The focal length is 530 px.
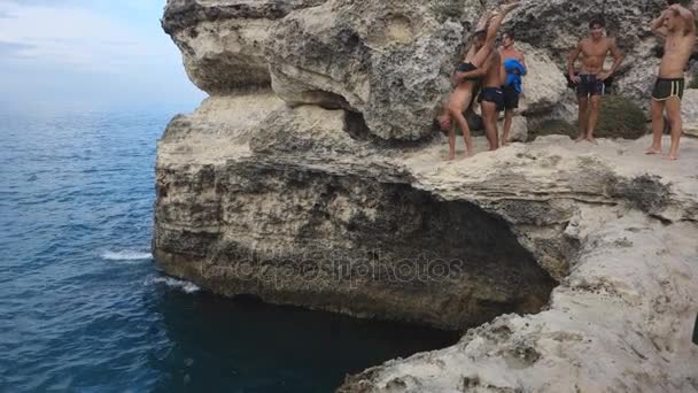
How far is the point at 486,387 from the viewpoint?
4.65 metres

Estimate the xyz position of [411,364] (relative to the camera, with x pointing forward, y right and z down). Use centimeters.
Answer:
(502, 60, 161)

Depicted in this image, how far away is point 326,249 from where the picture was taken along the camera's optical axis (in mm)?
14203

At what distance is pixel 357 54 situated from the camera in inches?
484

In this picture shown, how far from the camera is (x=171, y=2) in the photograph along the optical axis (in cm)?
1720

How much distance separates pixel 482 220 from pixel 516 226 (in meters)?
1.21

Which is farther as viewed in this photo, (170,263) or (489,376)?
(170,263)

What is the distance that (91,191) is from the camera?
30328mm

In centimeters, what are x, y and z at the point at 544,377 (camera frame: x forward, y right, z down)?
(482, 180, 166)

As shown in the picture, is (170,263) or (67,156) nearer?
(170,263)

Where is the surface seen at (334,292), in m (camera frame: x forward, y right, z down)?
(14.54, -0.40, 2.65)

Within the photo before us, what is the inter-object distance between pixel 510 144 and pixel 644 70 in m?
7.23

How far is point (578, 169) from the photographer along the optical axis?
31.2 ft

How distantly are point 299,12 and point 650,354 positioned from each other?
11134mm

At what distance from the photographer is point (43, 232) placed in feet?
72.3

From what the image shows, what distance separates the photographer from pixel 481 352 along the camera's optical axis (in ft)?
17.3

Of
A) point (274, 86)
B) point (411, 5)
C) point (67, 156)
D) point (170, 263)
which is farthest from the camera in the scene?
point (67, 156)

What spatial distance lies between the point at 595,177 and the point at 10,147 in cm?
5556

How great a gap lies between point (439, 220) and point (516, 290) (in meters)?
2.44

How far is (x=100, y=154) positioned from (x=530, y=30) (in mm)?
41404

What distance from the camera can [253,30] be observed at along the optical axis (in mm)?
16109

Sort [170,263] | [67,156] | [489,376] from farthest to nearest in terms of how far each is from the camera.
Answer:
[67,156], [170,263], [489,376]
